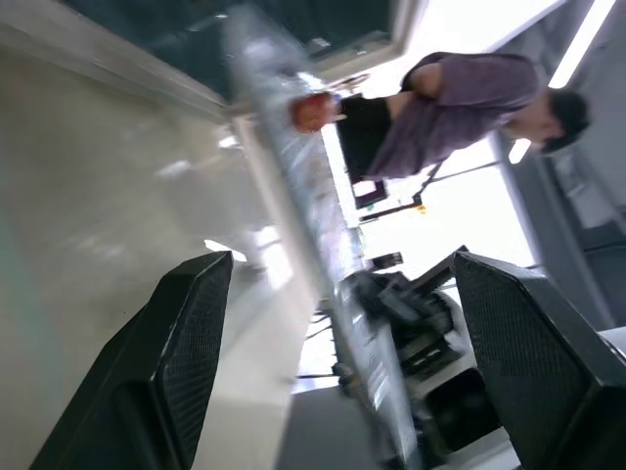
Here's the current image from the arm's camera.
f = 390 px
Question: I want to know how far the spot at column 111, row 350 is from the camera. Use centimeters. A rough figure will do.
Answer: 6 cm.

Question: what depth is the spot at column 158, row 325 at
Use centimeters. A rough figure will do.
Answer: 6 cm.

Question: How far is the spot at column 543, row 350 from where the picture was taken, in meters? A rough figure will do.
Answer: 0.07 m.

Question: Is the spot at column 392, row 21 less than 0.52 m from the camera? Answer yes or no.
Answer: Yes.

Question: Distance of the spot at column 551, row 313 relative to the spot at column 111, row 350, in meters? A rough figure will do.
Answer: 0.07 m.

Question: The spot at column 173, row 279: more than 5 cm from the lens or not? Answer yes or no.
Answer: Yes.

